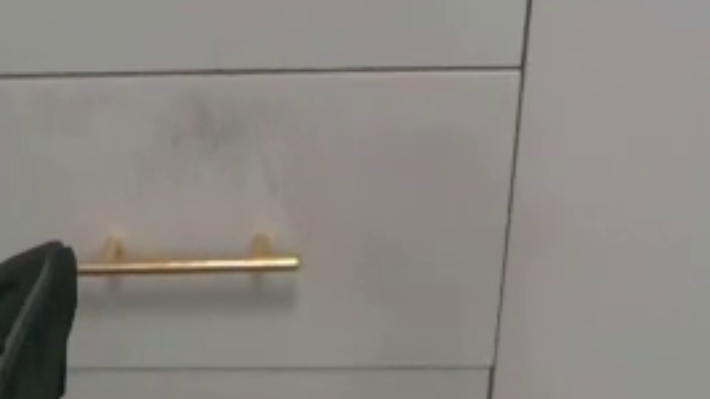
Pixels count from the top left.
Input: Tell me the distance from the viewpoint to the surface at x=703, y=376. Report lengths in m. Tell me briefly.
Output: The surface at x=703, y=376 appears at a camera distance of 0.662 m.
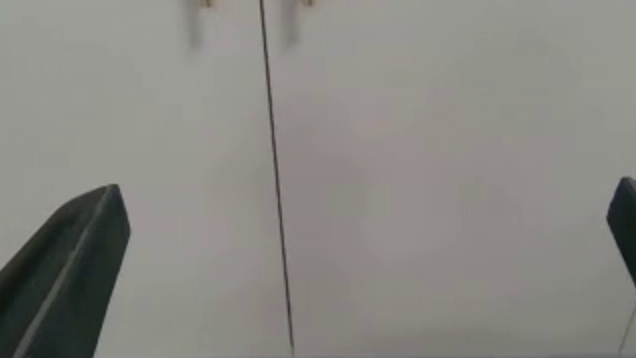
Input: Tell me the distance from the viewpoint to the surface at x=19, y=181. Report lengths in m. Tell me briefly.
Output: The surface at x=19, y=181 appears at a camera distance of 0.648 m.
